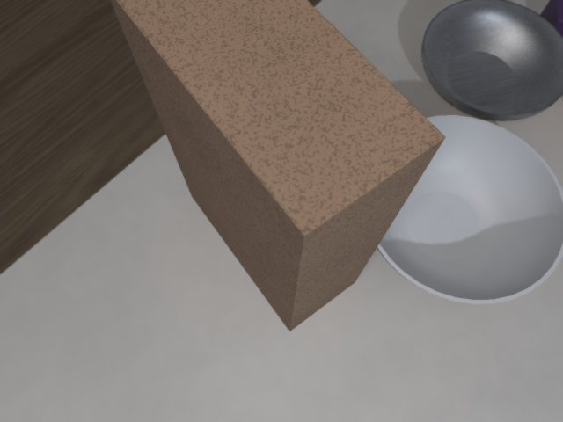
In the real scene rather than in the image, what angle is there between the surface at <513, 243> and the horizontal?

approx. 45°

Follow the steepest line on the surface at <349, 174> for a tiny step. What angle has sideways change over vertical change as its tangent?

approx. 90°

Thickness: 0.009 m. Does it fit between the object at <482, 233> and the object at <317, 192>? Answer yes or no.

yes

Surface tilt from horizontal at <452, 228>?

approx. 0°

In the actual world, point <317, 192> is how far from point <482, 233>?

approx. 0.294 m

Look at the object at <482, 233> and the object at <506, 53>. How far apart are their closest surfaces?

approx. 0.025 m

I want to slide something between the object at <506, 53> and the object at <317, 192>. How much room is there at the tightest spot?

approx. 0.173 m

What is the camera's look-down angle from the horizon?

approx. 67°

